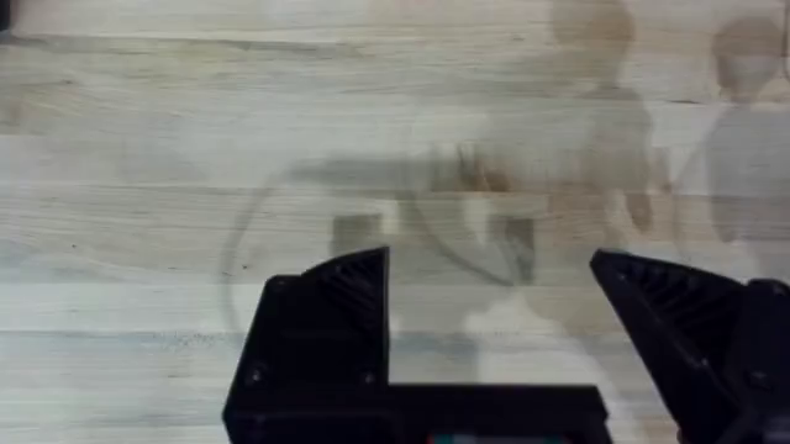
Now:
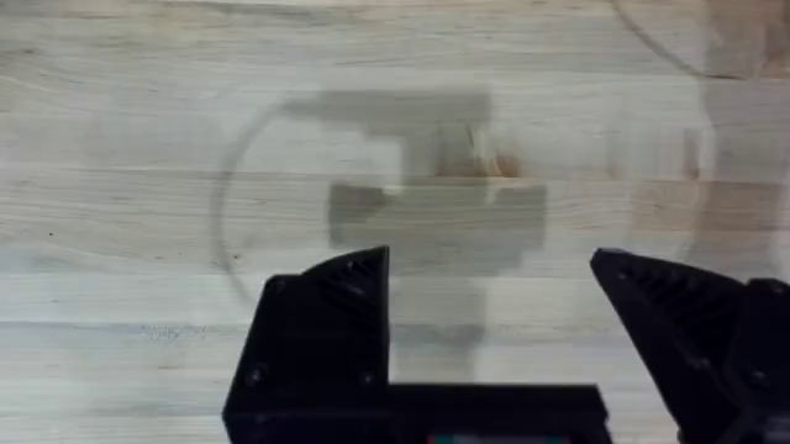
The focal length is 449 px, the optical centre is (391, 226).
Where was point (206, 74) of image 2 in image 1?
[225, 101]
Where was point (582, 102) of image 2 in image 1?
[560, 125]
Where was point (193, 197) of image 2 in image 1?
[207, 212]
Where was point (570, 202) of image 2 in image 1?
[555, 215]
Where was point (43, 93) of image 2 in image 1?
[78, 118]
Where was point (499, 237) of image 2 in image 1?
[490, 247]
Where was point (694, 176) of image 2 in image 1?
[667, 191]
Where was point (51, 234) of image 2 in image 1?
[74, 247]
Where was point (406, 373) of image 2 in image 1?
[404, 377]
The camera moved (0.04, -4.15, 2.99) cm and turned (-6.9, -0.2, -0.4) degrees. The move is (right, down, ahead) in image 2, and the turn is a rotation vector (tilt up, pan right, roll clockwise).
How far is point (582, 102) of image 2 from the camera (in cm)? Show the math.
Same point in image 1: (560, 125)
Lens distortion: small
Corrected for the turn = (560, 125) rotated by (6.9, 0.2, 0.4) degrees = (569, 67)
Shift in y = 67 - 102 = -35 px
Pixels from centre = 67 - 226 = -159 px
Depth = (focal length · move down - pixels from centre · move ahead) / shift = (449 · (-4.15) - (-159) · 2.99) / (-35) = (-1863.35 - (-475.41)) / (-35) = -1387.94 / (-35) = 39.7 cm
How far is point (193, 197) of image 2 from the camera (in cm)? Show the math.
Same point in image 1: (207, 212)
Lens distortion: small
Corrected for the turn = (207, 212) rotated by (6.9, 0.2, 0.4) degrees = (207, 156)
Shift in y = 156 - 197 = -41 px
Pixels from centre = 156 - 226 = -70 px
Depth = (focal length · move down - pixels from centre · move ahead) / shift = (449 · (-4.15) - (-70) · 2.99) / (-41) = (-1863.35 - (-209.3)) / (-41) = -1654.05 / (-41) = 40.3 cm
